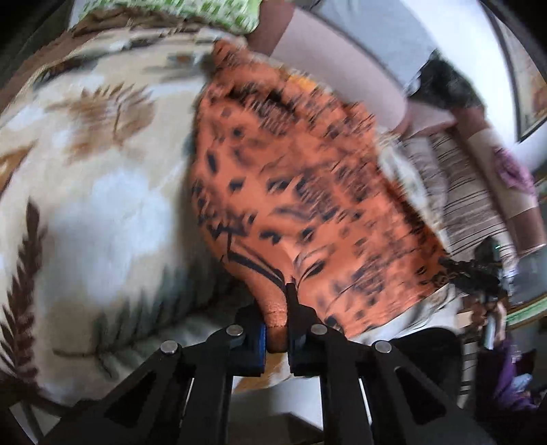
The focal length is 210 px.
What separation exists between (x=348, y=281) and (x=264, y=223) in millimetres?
121

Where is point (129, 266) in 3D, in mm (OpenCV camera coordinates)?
(-102, 22, 123)

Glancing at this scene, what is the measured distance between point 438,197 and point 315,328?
0.89 meters

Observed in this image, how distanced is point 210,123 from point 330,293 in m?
0.22

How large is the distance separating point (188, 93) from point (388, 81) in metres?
0.83

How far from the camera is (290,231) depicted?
20.4cm

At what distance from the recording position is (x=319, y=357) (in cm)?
6.9

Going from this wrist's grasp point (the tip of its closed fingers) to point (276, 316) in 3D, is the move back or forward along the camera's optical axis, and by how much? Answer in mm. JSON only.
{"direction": "back", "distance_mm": 37}

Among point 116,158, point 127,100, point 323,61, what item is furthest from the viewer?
point 323,61

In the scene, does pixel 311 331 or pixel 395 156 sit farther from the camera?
pixel 395 156

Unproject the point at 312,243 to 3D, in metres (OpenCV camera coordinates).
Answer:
(0.041, 0.008, 0.216)

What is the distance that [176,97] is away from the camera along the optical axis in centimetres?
20.6

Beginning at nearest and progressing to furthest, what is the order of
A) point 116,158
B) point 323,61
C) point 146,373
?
1. point 146,373
2. point 116,158
3. point 323,61

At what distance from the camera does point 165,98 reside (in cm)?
19.6

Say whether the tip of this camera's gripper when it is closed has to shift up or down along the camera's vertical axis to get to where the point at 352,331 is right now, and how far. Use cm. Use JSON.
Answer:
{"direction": "down", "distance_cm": 7.8}

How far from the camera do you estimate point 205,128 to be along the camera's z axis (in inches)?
7.47

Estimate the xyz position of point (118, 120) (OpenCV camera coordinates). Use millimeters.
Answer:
(-162, -122, 152)

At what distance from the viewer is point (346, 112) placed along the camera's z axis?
41.4 centimetres

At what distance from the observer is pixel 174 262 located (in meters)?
0.14

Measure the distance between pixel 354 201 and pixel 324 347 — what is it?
260 mm

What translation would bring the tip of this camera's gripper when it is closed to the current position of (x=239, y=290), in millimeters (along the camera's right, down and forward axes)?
(-26, 8, 30)

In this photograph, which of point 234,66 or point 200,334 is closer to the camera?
point 200,334

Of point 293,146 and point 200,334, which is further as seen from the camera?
point 293,146

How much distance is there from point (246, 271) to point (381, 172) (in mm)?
419

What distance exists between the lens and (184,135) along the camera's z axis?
0.19m

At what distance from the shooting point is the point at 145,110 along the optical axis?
175 millimetres

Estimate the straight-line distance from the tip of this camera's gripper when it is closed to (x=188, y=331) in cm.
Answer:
7.0
